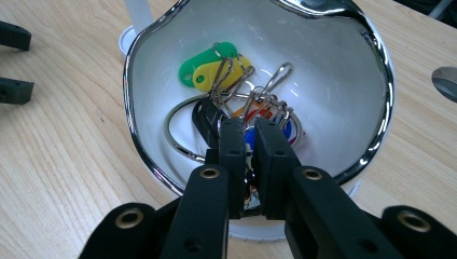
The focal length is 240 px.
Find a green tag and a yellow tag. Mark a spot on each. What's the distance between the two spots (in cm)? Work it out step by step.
Green tag: pixel (222, 50), depth ~ 17.1 cm
Yellow tag: pixel (205, 72), depth ~ 17.3 cm
Offset in the image plane ~ 2.1 cm
Depth offset = 17.3 - 17.1 = 0.2 cm
Distance = sqrt(offset in the image plane**2 + depth offset**2) = sqrt(2.1**2 + 0.2**2) = 2.1 cm
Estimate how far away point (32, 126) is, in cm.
20.3
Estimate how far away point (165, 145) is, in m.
0.170
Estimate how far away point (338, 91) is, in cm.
14.2
